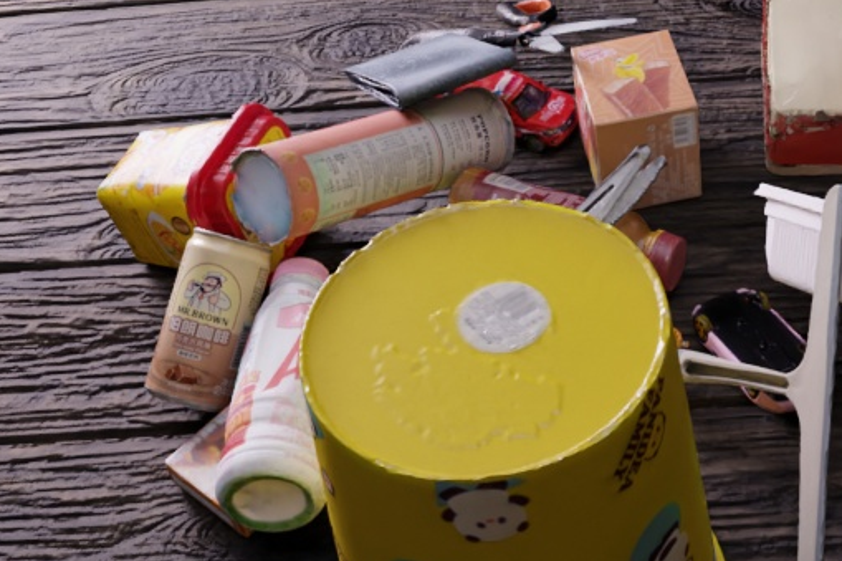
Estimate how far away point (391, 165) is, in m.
1.062
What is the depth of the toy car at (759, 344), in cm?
101.2
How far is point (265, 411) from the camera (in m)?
0.944
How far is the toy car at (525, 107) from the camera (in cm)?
121.0
